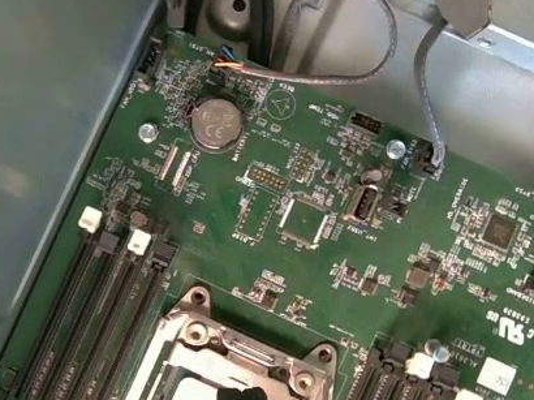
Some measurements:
(1) Turned a quarter turn clockwise, would the coin battery at pixel <216, 124> sit above the green mobo in the picture?
Solution: yes
(2) For someone standing across from the camera and looking straight back at it, is the coin battery at pixel <216, 124> to the right or left of the green mobo?
Solution: right
